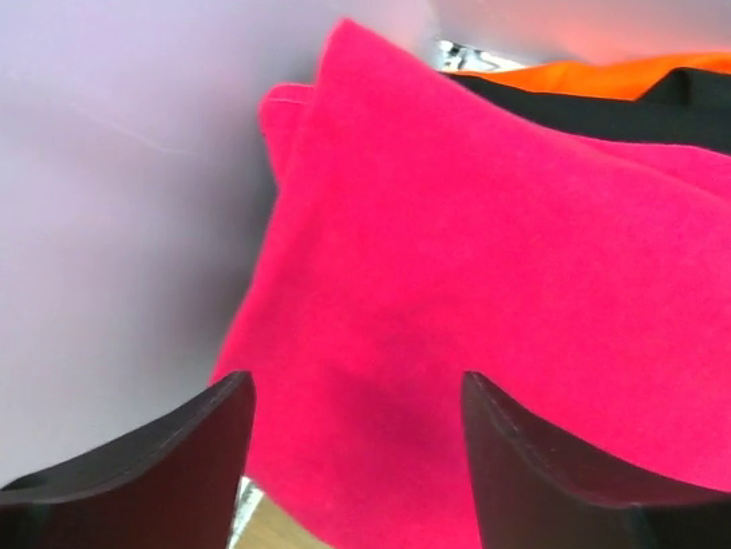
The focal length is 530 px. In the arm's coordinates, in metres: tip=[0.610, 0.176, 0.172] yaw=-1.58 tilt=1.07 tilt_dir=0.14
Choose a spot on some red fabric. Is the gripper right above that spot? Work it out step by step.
Red fabric: pixel (656, 364)
Where the gripper would land: (402, 392)
Error right in the picture ≈ 0.089 m
Error up in the picture ≈ 0.007 m
Picture right, in the arm's axes = (cos(yaw), sin(yaw)) = (cos(-1.58), sin(-1.58)) = (-0.009, -1.000)
Picture up, in the arm's axes = (-sin(yaw), cos(yaw)) = (1.000, -0.009)
Move = error right · picture right + error up · picture up = 0.089 · (-0.009, -1.000) + 0.007 · (1.000, -0.009) = (0.006, -0.089) m
New position = tip + move = (0.610, 0.176) + (0.006, -0.089) = (0.616, 0.087) m
Length of the move = √(0.006² + (-0.089)²) = 0.089 m
Lined up (within 0.02 m)? 0.089 ≥ 0.02, so no
